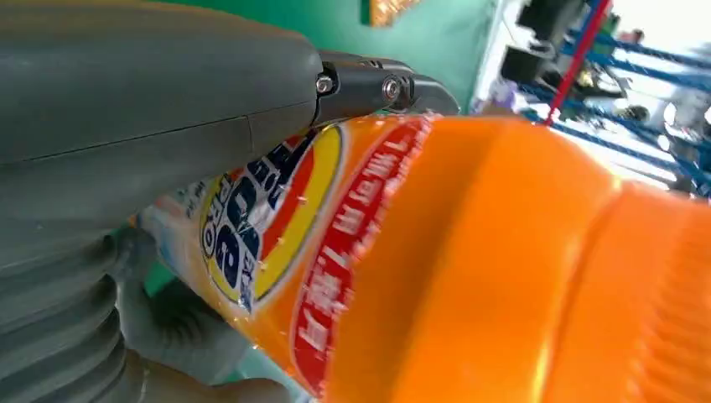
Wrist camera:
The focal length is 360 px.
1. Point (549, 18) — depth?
0.846 m
